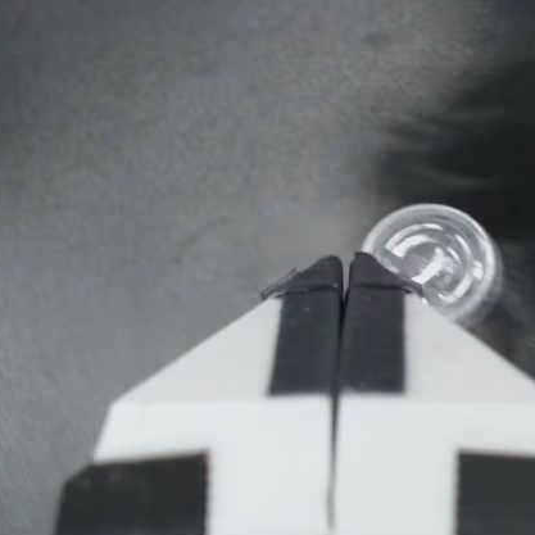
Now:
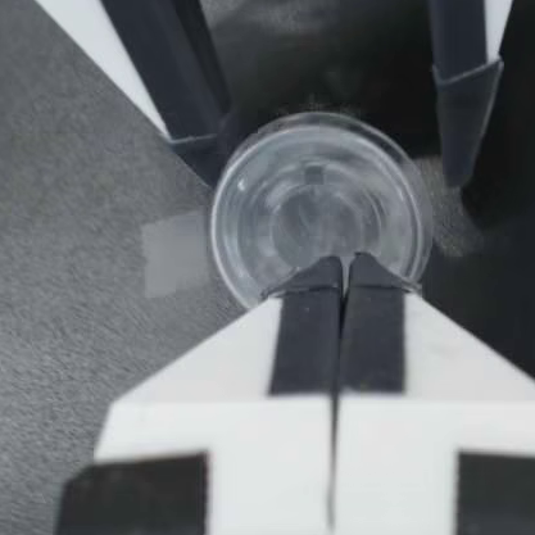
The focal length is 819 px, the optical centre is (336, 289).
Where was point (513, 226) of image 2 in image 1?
[528, 319]
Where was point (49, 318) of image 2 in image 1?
[187, 326]
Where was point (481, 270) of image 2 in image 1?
[503, 343]
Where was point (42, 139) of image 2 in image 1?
[196, 198]
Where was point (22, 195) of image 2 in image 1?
[175, 235]
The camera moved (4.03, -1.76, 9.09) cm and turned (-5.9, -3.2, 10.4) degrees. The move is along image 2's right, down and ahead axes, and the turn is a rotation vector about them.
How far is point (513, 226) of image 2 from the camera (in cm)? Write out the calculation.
Match in image 1: (528, 319)
Lens distortion: small
Corrected for the turn = (528, 319) rotated by (5.9, 3.2, -10.4) degrees = (572, 195)
Shift in x = 572 - 513 = 59 px
Pixels from centre = 572 - 336 = 236 px
Depth = (focal length · move right - pixels from centre · move ahead) / shift = (819 · 4.03 - 236 · 9.09) / 59 = (3300.57 - 2145.24) / 59 = 1155.33 / 59 = 19.6 cm
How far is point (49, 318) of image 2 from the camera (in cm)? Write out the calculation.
Match in image 1: (187, 326)
Lens distortion: small
Corrected for the turn = (187, 326) rotated by (5.9, 3.2, -10.4) degrees = (235, 264)
Shift in x = 235 - 49 = 186 px
Pixels from centre = 235 - 336 = -101 px
Depth = (focal length · move right - pixels from centre · move ahead) / shift = (819 · 4.03 - (-101) · 9.09) / 186 = (3300.57 - (-918.09)) / 186 = 4218.66 / 186 = 22.7 cm
